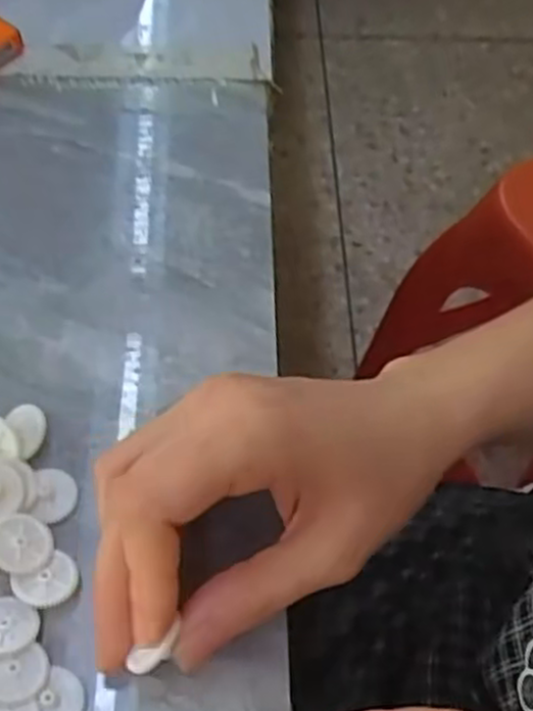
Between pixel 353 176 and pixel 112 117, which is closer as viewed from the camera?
pixel 112 117

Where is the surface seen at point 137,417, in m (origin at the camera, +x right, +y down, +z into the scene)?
(-0.051, 0.024, 0.307)

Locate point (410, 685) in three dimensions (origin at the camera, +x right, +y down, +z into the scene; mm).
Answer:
(70, 159, 372)

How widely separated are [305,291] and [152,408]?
105.3 centimetres

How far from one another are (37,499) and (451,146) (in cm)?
149.1

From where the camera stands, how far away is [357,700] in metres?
0.377

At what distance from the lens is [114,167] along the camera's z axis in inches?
15.22

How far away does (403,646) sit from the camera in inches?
15.24

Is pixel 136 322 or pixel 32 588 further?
pixel 136 322

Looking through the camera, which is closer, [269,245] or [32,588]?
[32,588]

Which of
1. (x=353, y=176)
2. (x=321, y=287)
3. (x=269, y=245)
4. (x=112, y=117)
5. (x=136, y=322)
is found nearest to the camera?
(x=136, y=322)

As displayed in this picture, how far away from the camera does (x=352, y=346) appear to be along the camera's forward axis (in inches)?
51.31

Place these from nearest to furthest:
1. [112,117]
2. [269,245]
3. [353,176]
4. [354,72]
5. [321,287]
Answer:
[269,245] < [112,117] < [321,287] < [353,176] < [354,72]

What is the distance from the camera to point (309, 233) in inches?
56.83

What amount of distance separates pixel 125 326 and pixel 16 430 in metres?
0.069

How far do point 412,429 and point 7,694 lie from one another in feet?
0.506

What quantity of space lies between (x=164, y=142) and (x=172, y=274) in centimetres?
8.6

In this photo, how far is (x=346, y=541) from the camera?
0.245 meters

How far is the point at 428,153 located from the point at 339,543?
4.819 ft

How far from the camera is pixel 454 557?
1.344ft

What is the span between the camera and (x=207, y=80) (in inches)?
16.83

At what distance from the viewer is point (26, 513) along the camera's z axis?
0.269 meters

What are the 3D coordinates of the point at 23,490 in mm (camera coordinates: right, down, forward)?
(-87, 48, 274)
